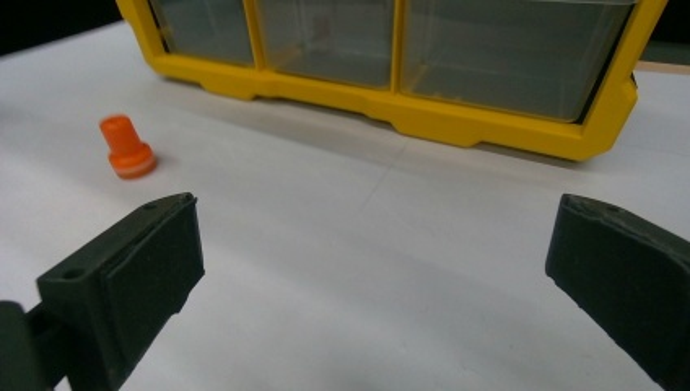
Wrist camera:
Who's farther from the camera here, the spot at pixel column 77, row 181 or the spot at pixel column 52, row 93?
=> The spot at pixel column 52, row 93
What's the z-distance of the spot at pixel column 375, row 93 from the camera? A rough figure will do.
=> Approx. 26 centimeters
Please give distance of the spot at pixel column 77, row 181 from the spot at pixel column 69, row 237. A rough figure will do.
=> Approx. 6 centimeters
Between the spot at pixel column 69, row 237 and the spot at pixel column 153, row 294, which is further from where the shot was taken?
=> The spot at pixel column 69, row 237
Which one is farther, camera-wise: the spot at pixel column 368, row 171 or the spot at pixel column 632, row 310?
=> The spot at pixel column 368, row 171
